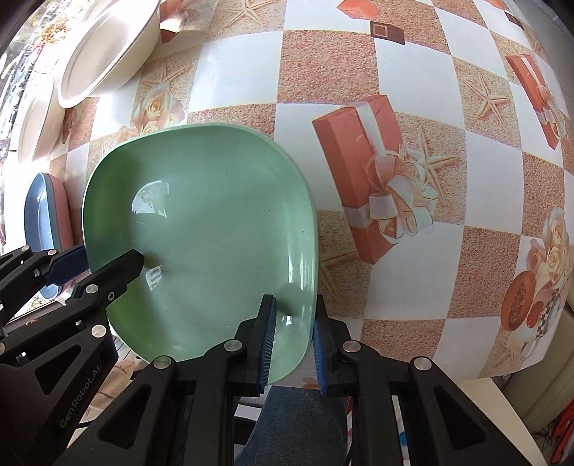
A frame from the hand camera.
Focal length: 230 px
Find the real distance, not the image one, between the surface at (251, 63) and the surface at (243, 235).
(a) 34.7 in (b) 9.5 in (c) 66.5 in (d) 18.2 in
(b) 9.5 in

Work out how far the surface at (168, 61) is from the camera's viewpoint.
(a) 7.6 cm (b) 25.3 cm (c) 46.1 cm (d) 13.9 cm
(b) 25.3 cm

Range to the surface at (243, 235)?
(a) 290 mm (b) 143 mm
(b) 143 mm

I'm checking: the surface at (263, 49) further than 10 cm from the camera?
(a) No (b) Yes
(b) Yes

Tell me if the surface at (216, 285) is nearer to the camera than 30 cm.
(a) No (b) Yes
(b) Yes

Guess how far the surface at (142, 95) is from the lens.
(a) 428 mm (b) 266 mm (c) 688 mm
(b) 266 mm

